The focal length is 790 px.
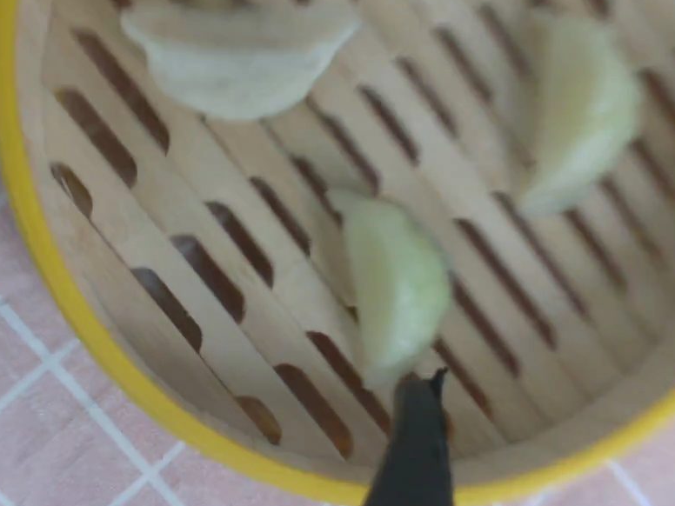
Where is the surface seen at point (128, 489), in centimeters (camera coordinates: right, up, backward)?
(-6.6, -7.5, -24.9)

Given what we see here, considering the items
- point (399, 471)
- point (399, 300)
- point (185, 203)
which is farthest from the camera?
point (185, 203)

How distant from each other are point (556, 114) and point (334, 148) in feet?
0.208

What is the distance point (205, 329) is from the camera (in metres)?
0.227

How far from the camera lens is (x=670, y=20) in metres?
0.241

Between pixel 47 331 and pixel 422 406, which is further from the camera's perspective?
pixel 47 331

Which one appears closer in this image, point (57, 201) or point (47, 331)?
point (57, 201)

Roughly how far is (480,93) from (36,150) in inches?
5.01

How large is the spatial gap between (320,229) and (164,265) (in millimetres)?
47

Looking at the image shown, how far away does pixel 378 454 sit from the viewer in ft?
0.763

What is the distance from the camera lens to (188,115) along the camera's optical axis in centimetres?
22.2

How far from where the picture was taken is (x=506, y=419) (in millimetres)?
239

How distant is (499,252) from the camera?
0.787ft

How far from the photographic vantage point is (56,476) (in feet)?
0.808

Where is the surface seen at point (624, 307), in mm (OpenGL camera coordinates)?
(88, -17, -245)

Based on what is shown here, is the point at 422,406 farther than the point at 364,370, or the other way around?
the point at 364,370

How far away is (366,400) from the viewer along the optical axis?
234mm

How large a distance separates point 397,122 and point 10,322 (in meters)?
0.135

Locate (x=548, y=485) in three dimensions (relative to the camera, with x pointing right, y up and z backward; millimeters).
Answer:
(53, -59, -202)

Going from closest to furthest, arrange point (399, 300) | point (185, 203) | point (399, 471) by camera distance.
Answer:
point (399, 471) < point (399, 300) < point (185, 203)

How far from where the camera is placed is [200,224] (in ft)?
0.748

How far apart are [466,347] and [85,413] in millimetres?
121

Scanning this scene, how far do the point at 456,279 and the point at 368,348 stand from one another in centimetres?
4.3
